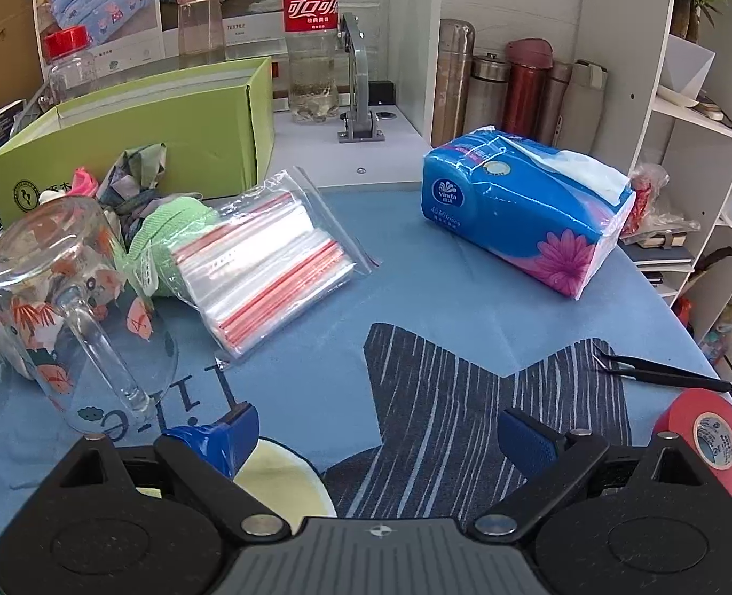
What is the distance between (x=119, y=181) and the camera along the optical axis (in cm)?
23.8

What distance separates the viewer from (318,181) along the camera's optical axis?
318mm

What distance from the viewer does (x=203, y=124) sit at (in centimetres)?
25.2

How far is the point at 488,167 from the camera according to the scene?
0.803 ft

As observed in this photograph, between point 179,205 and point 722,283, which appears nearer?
point 179,205

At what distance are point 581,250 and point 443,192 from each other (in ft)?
0.33

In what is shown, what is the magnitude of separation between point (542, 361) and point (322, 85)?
1.235 feet

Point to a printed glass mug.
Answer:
[70,305]

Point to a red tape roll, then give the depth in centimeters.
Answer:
(711,444), 13.4 centimeters

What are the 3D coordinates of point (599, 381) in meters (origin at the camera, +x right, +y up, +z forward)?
(0.127, -0.045, 0.187)

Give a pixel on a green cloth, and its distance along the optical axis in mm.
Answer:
[166, 231], 207 mm

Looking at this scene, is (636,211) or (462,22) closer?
(462,22)

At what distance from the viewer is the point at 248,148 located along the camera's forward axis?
27.2 centimetres

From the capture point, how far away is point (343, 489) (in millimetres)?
151

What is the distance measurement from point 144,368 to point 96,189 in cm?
17.6

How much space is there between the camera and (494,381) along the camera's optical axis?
0.19m

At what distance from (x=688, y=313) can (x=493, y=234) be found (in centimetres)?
96.7

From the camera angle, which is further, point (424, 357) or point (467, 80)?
point (467, 80)

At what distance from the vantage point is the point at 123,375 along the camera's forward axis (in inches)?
5.03

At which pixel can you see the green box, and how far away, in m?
(140, 140), 0.250 m

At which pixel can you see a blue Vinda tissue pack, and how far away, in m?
(529,209), 0.221 m

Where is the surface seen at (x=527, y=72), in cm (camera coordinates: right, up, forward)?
(24.1, 34.7, 50.2)
